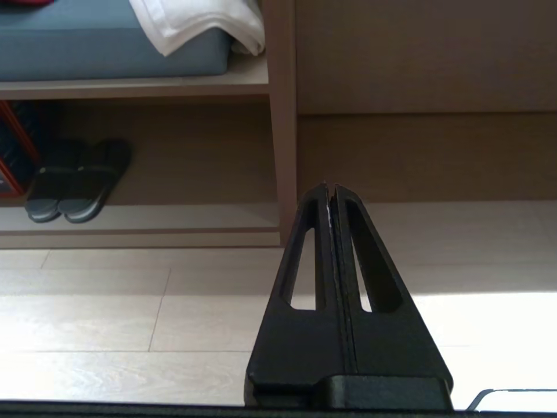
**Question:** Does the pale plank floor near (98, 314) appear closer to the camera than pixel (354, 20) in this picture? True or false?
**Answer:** True.

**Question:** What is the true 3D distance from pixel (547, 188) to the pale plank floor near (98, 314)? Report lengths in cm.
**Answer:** I'd say 115.7 centimetres.

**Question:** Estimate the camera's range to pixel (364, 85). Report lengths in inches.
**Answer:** Its depth is about 45.6 inches.

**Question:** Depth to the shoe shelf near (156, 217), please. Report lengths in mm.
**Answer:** I'd estimate 896 millimetres.

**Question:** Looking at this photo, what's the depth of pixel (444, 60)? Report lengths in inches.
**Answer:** 42.6 inches or so.

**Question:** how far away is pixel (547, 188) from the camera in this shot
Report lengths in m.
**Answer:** Somewhere near 0.976 metres.

